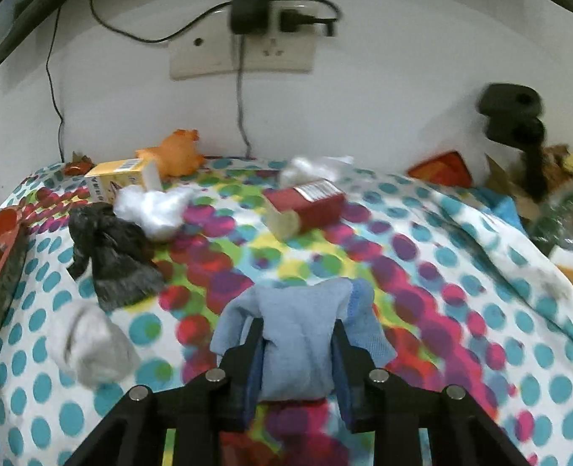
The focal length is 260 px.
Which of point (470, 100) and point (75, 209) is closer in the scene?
point (75, 209)

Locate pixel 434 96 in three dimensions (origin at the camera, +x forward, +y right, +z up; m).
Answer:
(0.235, 0.168, 0.164)

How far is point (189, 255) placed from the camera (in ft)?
0.634

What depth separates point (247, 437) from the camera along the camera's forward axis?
9.6cm

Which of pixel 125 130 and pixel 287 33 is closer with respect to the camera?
pixel 287 33

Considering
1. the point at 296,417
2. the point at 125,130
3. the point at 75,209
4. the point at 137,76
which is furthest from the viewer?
the point at 125,130

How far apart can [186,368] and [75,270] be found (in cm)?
11.7

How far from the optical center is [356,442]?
0.092 metres

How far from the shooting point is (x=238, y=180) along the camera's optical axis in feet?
0.920

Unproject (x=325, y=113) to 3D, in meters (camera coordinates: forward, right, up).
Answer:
(0.275, 0.043, 0.140)

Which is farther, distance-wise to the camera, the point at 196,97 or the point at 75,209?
the point at 196,97

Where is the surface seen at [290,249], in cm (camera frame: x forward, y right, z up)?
(19.9, 0.3, -1.2)

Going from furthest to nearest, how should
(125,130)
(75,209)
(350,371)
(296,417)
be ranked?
(125,130) → (75,209) → (296,417) → (350,371)

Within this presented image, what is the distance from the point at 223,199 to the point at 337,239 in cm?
12.0

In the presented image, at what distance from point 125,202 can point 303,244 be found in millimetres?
152

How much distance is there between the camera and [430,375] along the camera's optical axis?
117 mm

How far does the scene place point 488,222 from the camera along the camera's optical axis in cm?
18.1

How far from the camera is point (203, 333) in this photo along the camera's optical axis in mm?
142

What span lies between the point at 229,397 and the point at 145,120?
36.2 cm

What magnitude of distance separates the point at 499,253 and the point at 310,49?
0.269 m

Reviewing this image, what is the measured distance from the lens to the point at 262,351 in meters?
0.095

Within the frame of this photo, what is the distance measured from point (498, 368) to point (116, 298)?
27.1cm

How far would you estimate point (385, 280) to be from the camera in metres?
0.173
